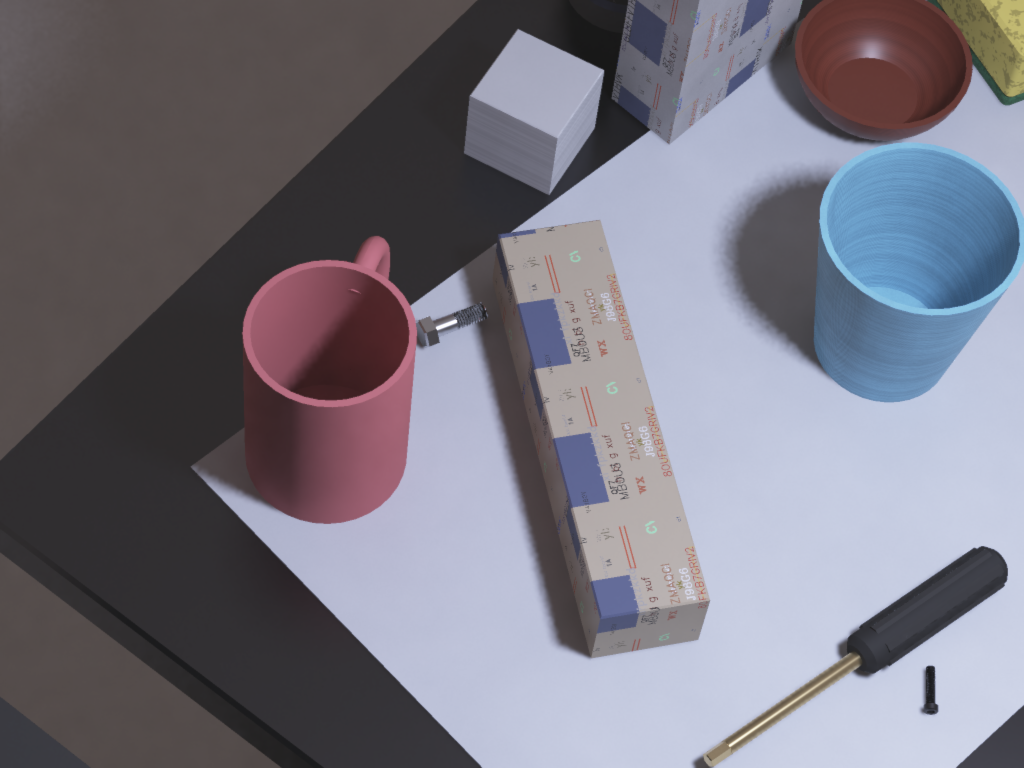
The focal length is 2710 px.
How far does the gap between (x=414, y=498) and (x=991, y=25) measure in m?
0.361

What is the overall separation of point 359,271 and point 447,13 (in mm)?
1221

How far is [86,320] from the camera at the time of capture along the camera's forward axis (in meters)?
2.100

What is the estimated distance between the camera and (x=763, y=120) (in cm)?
126.9

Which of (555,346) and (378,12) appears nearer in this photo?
(555,346)

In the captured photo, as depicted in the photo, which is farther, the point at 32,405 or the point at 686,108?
the point at 32,405

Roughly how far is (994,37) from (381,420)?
377 mm

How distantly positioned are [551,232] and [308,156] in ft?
3.409

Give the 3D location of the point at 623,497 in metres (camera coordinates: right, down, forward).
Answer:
(0.046, 0.047, 1.115)

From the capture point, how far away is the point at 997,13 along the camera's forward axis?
1.260 metres

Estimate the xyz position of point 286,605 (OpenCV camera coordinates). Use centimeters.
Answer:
(-9.3, 9.2, 112.1)

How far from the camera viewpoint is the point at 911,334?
1127mm

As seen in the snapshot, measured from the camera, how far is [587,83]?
121.7 centimetres

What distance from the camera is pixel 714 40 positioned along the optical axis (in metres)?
1.212

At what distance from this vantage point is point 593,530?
1.105 meters

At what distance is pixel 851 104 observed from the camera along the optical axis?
1.273 metres

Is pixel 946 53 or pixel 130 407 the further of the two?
pixel 946 53

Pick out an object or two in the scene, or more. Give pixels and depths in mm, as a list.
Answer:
- bowl [882, 66]: 1286 mm
- bolt [930, 692]: 1116 mm
